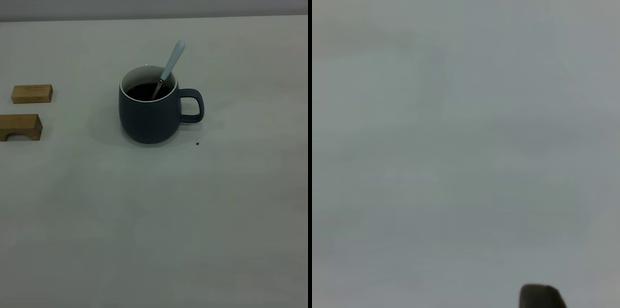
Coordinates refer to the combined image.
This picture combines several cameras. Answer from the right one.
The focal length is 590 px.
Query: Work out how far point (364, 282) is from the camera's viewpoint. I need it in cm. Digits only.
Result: 48.2
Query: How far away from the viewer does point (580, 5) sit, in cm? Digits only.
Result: 65.5
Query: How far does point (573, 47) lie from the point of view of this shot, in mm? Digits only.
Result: 624
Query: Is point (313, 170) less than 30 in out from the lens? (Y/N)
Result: Y
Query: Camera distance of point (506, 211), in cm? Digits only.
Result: 52.3
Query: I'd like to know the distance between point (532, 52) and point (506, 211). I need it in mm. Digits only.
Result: 186
